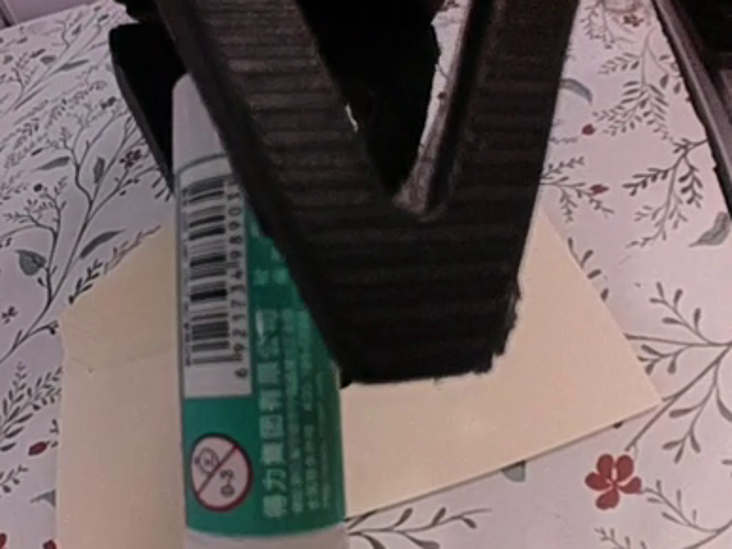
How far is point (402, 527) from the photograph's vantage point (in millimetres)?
193

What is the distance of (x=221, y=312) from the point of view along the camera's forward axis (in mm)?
80

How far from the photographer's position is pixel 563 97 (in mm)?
325

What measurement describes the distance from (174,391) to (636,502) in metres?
0.175

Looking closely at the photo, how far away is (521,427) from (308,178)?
0.174 m

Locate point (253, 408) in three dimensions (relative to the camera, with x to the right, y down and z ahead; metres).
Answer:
(-0.014, 0.017, 0.078)

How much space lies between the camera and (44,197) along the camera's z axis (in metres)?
0.363

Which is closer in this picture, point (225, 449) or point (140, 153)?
point (225, 449)

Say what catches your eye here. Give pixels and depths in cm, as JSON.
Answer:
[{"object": "glue stick", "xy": [259, 399], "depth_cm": 7.8}]

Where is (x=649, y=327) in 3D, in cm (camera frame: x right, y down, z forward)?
(10.6, 1.9, 22.4)

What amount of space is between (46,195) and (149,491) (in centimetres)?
23.2

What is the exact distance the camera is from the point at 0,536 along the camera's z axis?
0.687ft

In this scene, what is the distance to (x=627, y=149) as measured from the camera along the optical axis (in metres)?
0.289

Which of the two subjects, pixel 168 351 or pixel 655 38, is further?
pixel 655 38

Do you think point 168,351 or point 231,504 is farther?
point 168,351

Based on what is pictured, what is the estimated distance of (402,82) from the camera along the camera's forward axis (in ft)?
0.417

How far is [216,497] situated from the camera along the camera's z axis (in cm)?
7.6

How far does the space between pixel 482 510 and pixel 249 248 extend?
14.4 centimetres
